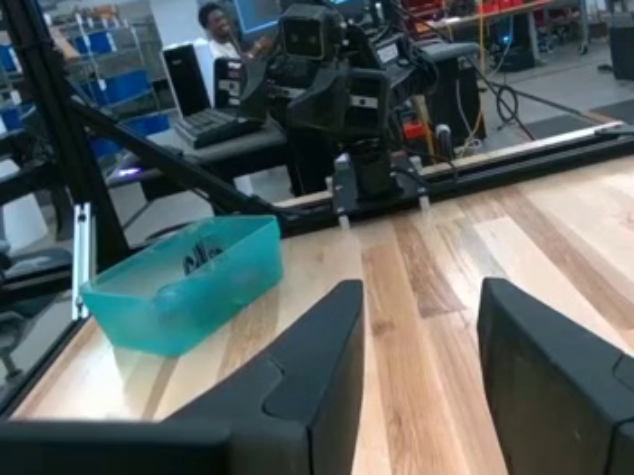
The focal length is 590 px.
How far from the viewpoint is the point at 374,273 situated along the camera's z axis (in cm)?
60.2

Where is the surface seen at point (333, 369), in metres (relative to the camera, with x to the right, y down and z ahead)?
(0.002, 0.016, 0.070)

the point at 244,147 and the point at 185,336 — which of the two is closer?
the point at 185,336

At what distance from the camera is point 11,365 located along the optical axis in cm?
63.3

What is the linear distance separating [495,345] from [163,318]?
1.594 feet

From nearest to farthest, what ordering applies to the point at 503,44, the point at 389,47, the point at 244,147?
1. the point at 389,47
2. the point at 244,147
3. the point at 503,44

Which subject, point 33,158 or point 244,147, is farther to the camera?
point 244,147

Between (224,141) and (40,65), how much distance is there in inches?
20.53

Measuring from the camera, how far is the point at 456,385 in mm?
396

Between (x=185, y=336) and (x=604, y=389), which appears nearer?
(x=604, y=389)

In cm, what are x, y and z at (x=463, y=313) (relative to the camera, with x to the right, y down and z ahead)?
(12.3, 6.3, 48.0)

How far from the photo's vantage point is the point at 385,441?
1.198ft

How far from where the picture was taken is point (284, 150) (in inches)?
44.82

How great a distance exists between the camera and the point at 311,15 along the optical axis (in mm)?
587

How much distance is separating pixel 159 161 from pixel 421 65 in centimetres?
43.1

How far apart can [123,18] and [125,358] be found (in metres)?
4.37

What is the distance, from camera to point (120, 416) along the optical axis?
0.48m

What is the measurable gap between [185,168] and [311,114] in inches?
9.81

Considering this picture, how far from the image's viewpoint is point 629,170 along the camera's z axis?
2.248 feet

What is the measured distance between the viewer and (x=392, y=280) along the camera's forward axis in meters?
0.57

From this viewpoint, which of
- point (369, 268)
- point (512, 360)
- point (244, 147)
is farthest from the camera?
point (244, 147)

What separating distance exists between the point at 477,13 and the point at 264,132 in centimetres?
353.5

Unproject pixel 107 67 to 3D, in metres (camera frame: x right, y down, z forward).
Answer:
(-1.552, -1.269, 4.383)
